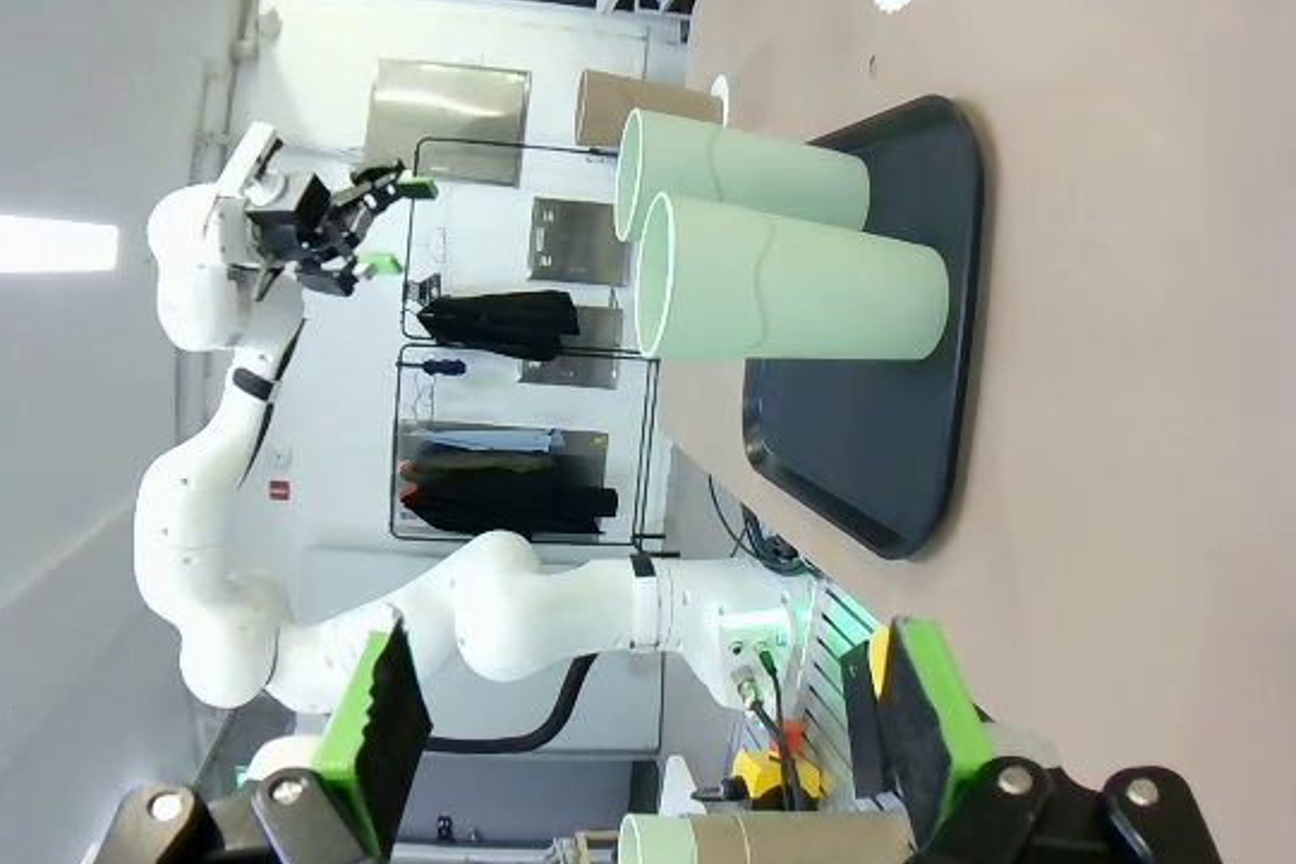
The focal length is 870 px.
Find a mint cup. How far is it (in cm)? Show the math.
Pixel: (736, 283)
Opposite edges: (792, 356), (793, 217)
Apparent span = √((793 - 792)² + (356 - 217)²) = 139 px
Physical span ≈ 7.2 cm
Distance = focal length × physical span / apparent span = 870 × 7.2 / 139 = 45.1 cm
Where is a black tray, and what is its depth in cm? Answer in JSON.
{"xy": [854, 436], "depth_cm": 55.9}
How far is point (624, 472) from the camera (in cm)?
430.2
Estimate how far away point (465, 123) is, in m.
4.213
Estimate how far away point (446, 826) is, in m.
4.595
